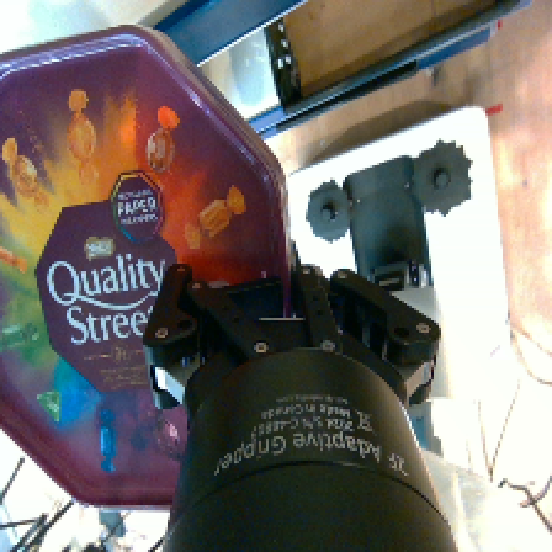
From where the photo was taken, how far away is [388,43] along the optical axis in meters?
0.517

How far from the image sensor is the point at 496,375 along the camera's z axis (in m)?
0.868

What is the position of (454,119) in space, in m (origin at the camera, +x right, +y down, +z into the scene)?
(0.415, -0.263, 0.761)

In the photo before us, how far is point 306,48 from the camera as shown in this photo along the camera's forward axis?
563 mm

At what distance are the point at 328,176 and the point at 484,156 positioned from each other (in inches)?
14.13

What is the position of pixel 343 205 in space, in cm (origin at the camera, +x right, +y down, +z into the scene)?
(18.8, -13.4, 89.2)

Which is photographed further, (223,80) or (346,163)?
(346,163)

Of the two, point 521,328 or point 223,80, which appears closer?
point 223,80

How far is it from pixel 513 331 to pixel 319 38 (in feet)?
2.777

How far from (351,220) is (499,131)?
41.2 centimetres

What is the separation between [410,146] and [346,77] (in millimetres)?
350

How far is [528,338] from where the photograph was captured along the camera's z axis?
0.950 metres

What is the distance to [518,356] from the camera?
0.964 meters

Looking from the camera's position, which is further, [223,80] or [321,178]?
[321,178]

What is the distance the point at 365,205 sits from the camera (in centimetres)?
89.2

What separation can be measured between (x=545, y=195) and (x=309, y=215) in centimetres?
60.8

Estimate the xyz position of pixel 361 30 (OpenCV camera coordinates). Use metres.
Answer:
(0.139, -0.287, 0.526)

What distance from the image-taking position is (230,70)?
698mm

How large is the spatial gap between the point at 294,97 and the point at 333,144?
48.9cm

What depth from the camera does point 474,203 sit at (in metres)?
0.779

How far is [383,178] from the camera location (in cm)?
86.1
